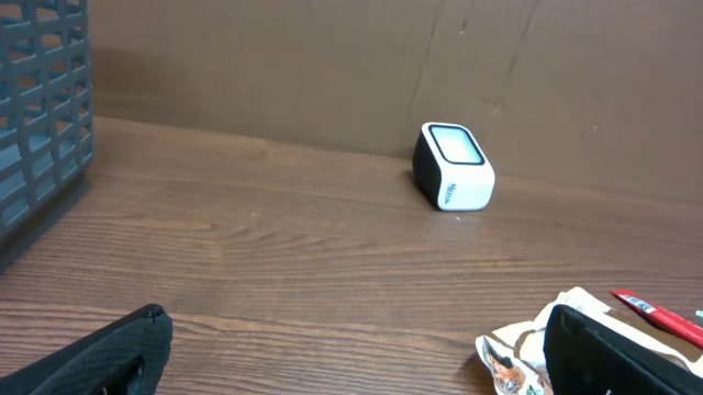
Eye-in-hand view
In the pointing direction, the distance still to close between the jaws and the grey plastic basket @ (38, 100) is 8.4 in.
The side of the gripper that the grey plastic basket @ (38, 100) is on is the left.
